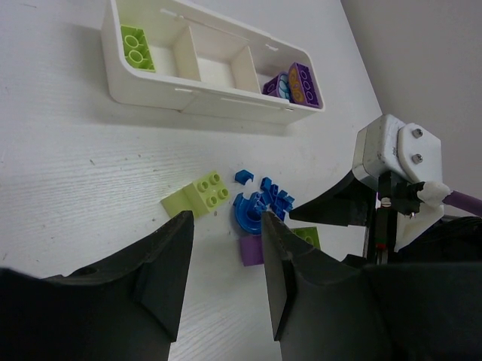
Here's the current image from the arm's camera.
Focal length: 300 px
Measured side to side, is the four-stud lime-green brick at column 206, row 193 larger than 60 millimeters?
No.
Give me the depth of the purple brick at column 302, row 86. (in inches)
~15.5 inches.
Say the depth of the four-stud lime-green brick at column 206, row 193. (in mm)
~272 millimeters.
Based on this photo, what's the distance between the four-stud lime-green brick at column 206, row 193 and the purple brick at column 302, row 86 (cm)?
~21.9 centimeters.
